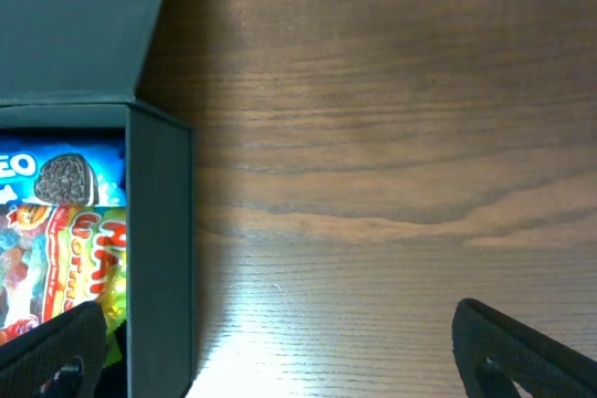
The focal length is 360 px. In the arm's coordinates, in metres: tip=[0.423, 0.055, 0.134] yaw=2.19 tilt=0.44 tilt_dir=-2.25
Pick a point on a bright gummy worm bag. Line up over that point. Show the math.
Bright gummy worm bag: at (23, 260)
Where the gripper would land: (302, 249)
Gap right in the image ≈ -0.184 m
Gap up in the image ≈ -0.008 m
Image right, in the arm's axes = (cos(yaw), sin(yaw)) = (cos(2.19), sin(2.19)) = (-0.580, 0.814)
Image up, in the arm's axes = (-sin(yaw), cos(yaw)) = (-0.814, -0.580)
Move = gap right × image right + gap up × image up = -0.184 × (-0.580, 0.814) + (-0.008) × (-0.814, -0.580) = (0.113, -0.145) m
New position = tip + move = (0.423, 0.055) + (0.113, -0.145) = (0.536, -0.090) m
Length of the move = √(0.113² + (-0.145)²) = 0.184 m
Lined up to begin with (within 0.02 m)? 0.184 ≥ 0.02, so no
